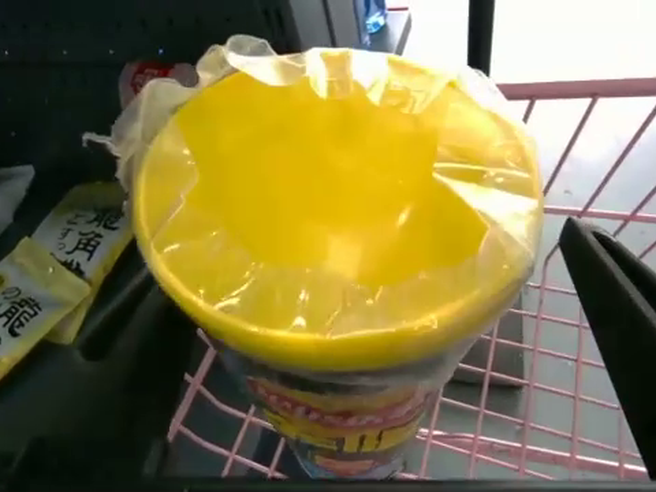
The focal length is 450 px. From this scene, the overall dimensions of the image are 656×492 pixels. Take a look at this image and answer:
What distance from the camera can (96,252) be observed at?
483 mm

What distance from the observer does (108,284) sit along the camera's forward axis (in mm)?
472

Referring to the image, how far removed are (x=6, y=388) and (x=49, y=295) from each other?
8.9 cm

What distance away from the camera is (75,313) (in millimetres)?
452

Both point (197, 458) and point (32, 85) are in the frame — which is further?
point (32, 85)

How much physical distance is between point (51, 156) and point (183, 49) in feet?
1.013

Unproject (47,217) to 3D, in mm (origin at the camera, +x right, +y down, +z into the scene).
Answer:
(-320, -32, 536)

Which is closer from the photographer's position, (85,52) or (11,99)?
(85,52)

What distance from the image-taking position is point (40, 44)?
1.309 ft

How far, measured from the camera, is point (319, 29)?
1.061 ft

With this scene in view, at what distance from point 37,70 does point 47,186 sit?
20.4 centimetres

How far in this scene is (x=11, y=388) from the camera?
0.425 m

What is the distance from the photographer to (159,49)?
0.353 meters

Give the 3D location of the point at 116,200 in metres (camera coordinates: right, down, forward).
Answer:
(-0.237, -0.051, 0.525)

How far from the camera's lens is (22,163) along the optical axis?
1.938ft

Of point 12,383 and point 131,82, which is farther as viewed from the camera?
point 12,383

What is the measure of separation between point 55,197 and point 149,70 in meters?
0.319
